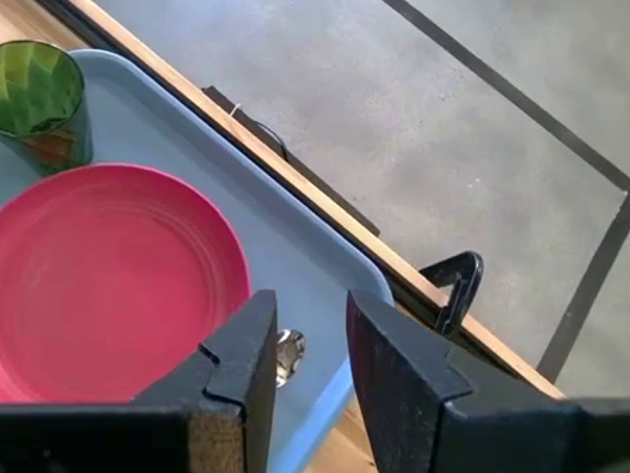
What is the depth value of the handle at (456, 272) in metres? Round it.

0.49 m

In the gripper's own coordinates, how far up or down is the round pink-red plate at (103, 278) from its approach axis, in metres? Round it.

Down 0.14 m

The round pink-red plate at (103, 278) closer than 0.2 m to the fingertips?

Nope

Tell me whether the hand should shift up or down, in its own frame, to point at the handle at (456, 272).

Down

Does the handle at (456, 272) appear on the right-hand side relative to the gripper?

Yep

